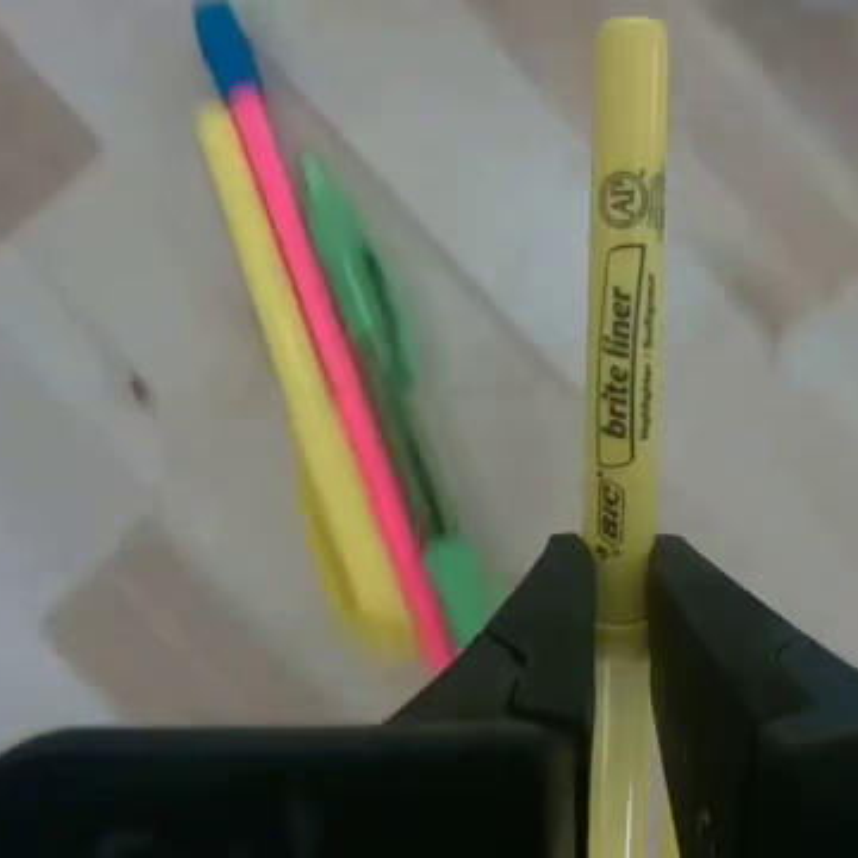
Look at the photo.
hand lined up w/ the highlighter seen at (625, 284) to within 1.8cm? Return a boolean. False
